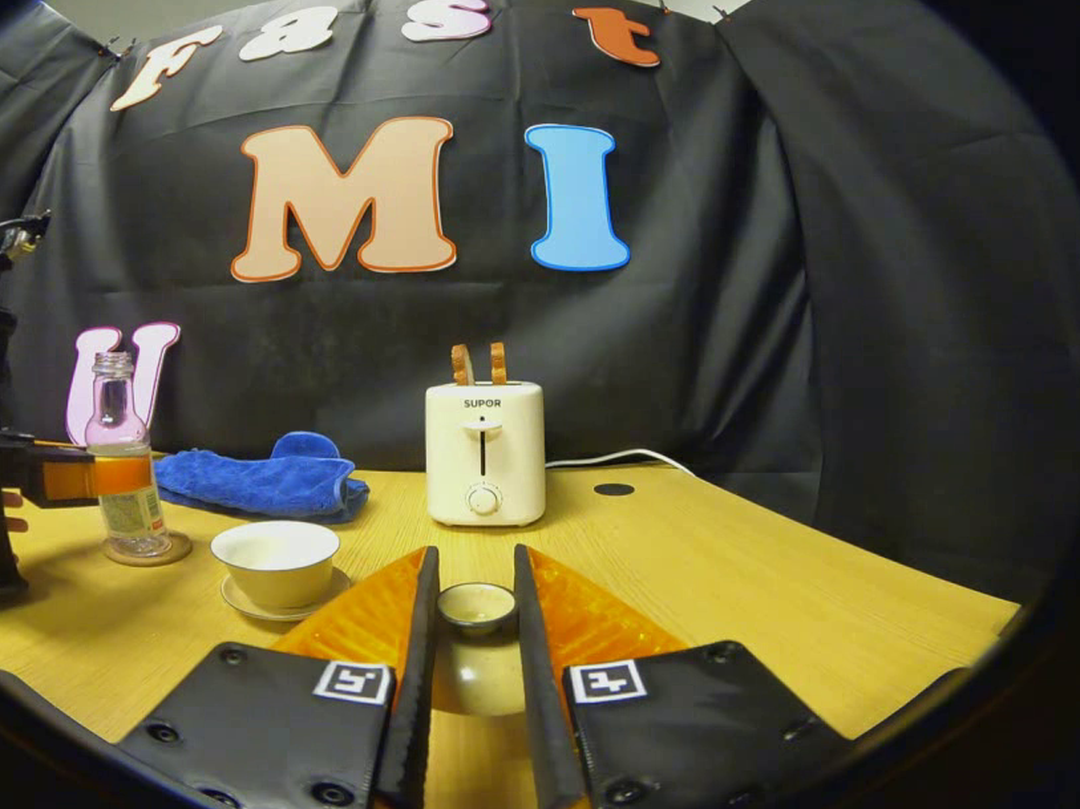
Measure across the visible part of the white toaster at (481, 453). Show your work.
Real size ≈ 12.3 cm
Opposite edges: (427, 453), (543, 453)
Size in pixels = 543 − 427 = 116 px
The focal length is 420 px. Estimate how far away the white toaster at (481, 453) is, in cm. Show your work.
Distance from the camera = focal length × real size ÷ size in pixels = 420 × 12.3 ÷ 116 = 44.5 cm
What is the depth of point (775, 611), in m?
0.190
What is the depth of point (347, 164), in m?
0.607
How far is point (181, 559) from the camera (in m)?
0.279
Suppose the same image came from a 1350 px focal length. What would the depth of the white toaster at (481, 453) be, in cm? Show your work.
Distance from the camera = focal length × real size ÷ size in pixels = 1350 × 12.3 ÷ 116 = 143.1 cm
